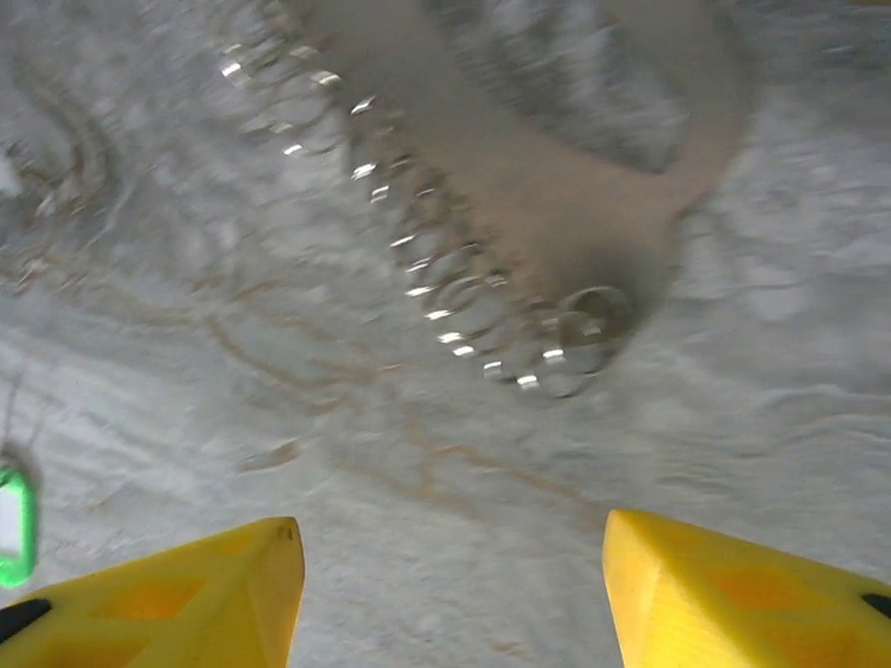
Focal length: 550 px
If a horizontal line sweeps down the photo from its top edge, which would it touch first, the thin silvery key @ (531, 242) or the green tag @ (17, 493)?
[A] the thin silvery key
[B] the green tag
[A] the thin silvery key
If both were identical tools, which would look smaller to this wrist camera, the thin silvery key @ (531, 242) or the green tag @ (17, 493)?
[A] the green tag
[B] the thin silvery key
[A] the green tag
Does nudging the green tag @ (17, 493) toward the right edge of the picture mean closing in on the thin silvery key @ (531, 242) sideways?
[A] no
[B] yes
[B] yes
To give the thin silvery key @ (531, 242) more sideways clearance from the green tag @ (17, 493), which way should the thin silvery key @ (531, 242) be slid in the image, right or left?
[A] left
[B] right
[B] right
